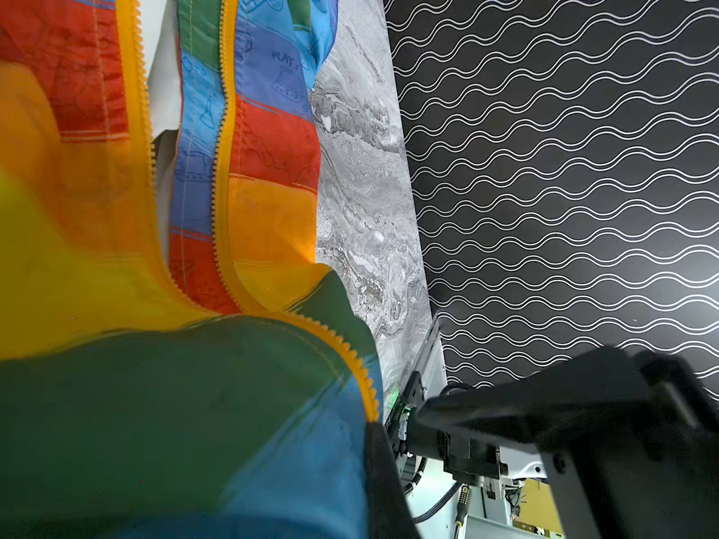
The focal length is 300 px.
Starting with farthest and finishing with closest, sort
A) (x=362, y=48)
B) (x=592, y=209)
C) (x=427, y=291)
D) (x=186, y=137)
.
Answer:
(x=427, y=291) > (x=592, y=209) > (x=362, y=48) > (x=186, y=137)

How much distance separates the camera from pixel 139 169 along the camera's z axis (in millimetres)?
138

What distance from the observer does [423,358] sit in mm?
623

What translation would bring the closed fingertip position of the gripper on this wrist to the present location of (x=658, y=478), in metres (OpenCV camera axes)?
(0.100, 0.020, 0.006)

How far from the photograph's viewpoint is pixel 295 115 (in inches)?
8.86

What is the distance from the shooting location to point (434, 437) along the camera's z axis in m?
0.442

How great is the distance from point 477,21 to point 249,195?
52.8 centimetres

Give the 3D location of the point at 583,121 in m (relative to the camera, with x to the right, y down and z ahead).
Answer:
(0.372, -0.229, 0.477)

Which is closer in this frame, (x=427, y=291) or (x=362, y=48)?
(x=362, y=48)

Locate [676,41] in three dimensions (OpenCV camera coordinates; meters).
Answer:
(0.454, -0.303, 0.399)

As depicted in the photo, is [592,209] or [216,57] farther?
[592,209]

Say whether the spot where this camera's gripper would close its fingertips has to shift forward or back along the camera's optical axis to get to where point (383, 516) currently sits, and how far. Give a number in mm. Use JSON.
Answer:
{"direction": "back", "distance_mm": 33}

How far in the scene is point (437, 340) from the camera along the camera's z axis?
2.370ft

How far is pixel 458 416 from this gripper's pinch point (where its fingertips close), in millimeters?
40

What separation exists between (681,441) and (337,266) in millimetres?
296

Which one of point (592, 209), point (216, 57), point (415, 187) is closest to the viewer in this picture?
point (216, 57)

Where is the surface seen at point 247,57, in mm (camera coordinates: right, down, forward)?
(-76, -134, 198)

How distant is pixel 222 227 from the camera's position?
18.0cm

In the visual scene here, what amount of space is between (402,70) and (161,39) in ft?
1.689

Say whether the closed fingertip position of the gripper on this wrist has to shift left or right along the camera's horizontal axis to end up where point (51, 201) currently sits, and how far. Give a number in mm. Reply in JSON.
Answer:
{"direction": "left", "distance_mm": 118}

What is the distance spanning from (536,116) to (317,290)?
21.16 inches

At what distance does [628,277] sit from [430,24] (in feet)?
1.811

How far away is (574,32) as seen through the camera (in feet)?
1.443

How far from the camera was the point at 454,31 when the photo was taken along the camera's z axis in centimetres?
50.5

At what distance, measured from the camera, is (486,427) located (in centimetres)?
12.6

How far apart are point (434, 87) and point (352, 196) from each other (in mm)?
319

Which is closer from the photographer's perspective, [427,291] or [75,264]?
[75,264]
